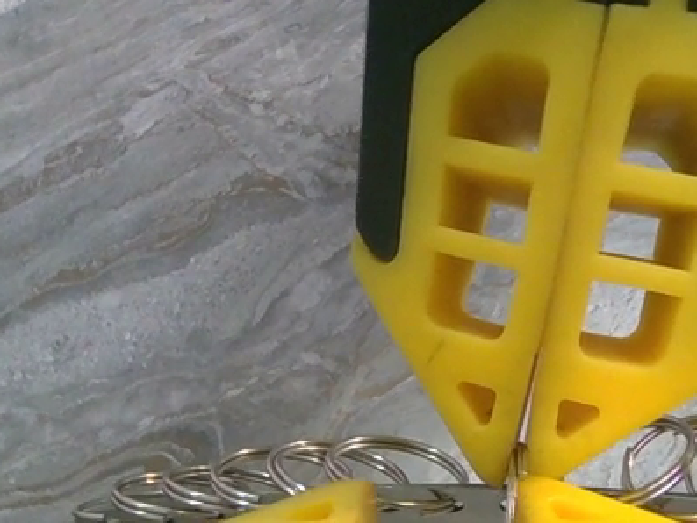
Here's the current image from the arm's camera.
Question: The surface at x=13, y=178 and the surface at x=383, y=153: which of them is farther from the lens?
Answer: The surface at x=13, y=178

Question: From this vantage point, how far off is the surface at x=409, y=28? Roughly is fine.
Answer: ~8 cm

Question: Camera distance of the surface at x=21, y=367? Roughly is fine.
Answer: ~30 cm

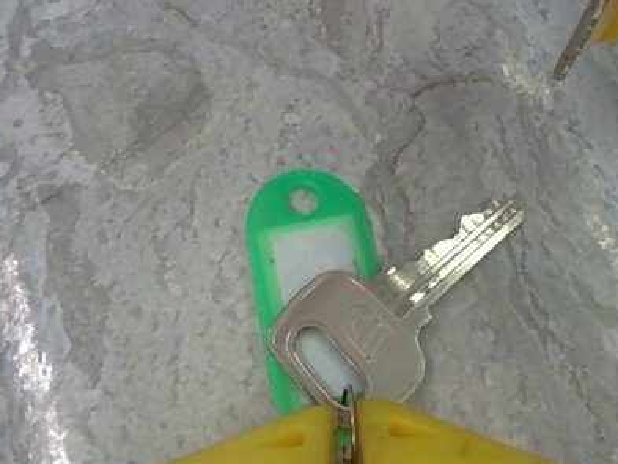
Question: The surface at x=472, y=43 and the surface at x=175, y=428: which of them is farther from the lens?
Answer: The surface at x=472, y=43

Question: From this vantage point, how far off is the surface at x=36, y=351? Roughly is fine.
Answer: ~11 cm

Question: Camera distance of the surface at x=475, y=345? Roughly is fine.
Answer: ~11 cm

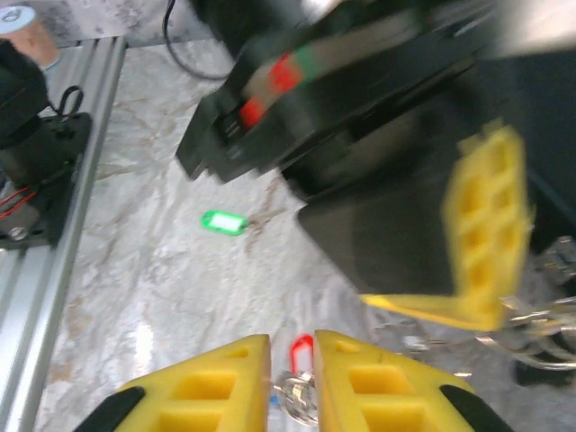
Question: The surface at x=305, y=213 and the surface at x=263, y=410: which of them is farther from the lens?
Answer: The surface at x=305, y=213

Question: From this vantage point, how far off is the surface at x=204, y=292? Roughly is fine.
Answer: ~31 cm

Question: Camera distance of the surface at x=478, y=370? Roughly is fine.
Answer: ~26 cm

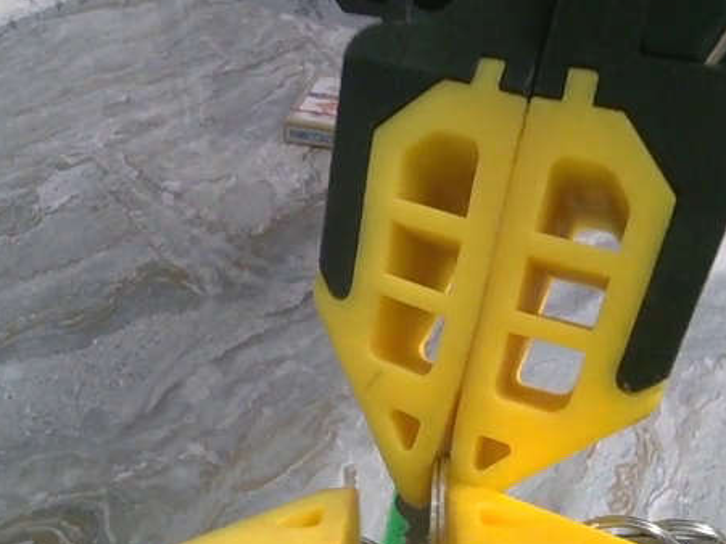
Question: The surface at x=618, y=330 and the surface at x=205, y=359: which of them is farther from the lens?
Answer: The surface at x=205, y=359

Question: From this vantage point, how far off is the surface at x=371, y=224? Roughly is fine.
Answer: ~9 cm

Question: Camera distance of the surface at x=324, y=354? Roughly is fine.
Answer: ~33 cm

